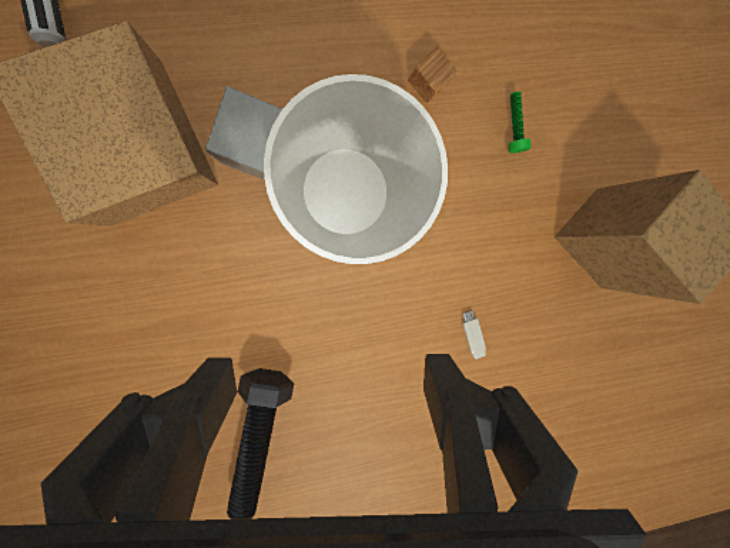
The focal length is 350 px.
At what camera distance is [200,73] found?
9.03 inches

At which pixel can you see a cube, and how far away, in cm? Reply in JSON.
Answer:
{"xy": [241, 132], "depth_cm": 20.1}

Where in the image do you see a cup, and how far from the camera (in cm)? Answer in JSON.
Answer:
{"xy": [355, 169], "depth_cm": 24.5}

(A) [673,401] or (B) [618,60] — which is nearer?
(B) [618,60]

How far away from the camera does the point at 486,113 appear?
0.26 metres

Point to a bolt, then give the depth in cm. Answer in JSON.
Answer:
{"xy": [255, 437], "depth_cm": 23.2}

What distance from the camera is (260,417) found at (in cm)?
23.2

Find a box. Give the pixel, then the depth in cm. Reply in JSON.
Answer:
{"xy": [104, 126], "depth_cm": 18.4}

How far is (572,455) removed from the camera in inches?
11.68

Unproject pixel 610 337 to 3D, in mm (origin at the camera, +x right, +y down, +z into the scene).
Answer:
(204, 53, 292)

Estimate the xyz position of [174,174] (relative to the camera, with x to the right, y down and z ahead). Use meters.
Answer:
(-0.103, -0.054, 0.191)

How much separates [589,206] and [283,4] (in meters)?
0.26

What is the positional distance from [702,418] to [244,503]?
0.39m

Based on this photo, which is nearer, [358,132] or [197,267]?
[358,132]

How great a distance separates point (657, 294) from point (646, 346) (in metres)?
0.09

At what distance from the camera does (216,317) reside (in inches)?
9.63

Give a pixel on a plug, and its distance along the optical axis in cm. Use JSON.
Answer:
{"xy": [474, 334], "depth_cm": 26.8}

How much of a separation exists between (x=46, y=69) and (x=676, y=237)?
13.89 inches

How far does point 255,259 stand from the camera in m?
0.24

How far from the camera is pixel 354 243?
0.21 meters

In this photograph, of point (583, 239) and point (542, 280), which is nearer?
point (583, 239)

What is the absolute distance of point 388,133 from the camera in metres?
0.21
